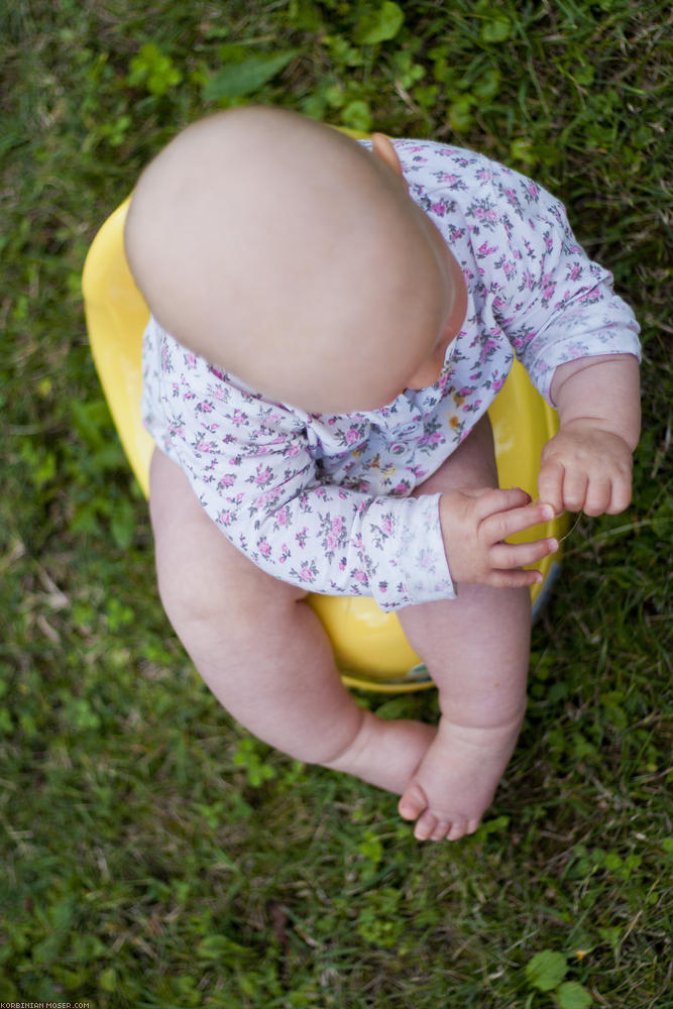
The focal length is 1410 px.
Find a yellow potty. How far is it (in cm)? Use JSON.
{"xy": [340, 618], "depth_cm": 82.9}
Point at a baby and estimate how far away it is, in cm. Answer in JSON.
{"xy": [363, 430], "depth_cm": 75.4}
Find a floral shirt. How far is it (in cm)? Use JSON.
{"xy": [394, 447], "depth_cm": 77.7}
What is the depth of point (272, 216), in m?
0.582
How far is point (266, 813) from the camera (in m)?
0.967
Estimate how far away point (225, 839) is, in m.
0.971
